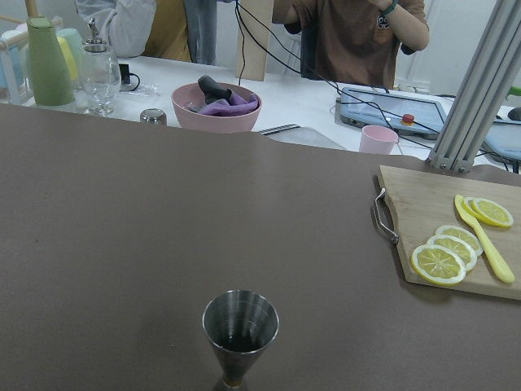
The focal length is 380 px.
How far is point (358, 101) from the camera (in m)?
1.083
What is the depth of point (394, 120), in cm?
99.9
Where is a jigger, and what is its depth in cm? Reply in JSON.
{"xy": [239, 318], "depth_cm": 26.1}
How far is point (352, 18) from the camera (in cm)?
139.4
